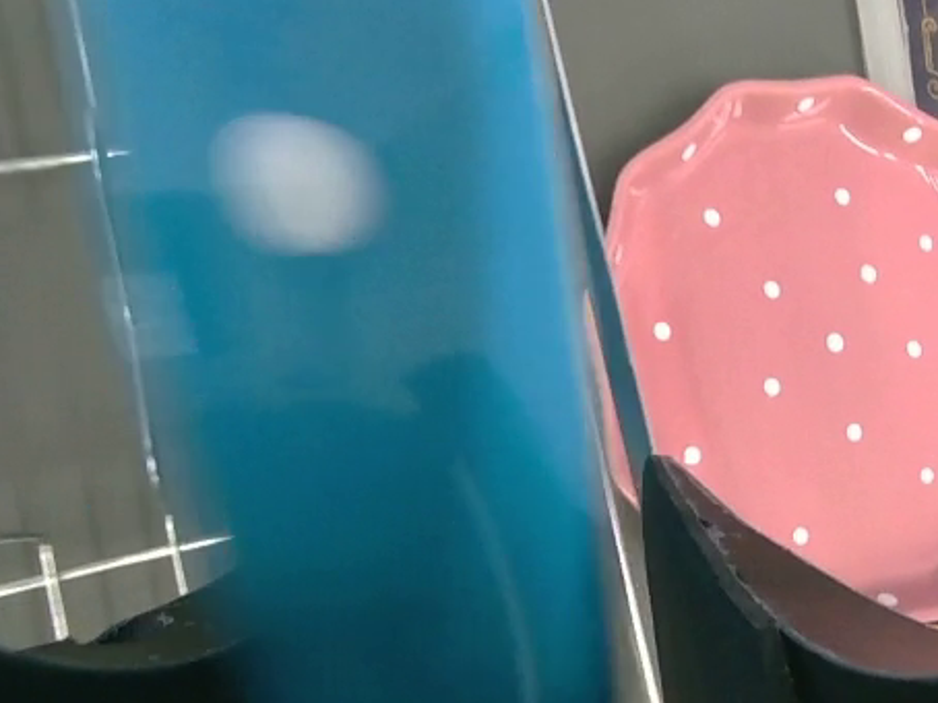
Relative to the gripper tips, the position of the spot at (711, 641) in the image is lower.
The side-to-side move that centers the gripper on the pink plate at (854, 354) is 11 centimeters to the right.
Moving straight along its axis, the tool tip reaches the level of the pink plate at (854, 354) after 11 centimeters.
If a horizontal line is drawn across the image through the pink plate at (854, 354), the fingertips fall below it.
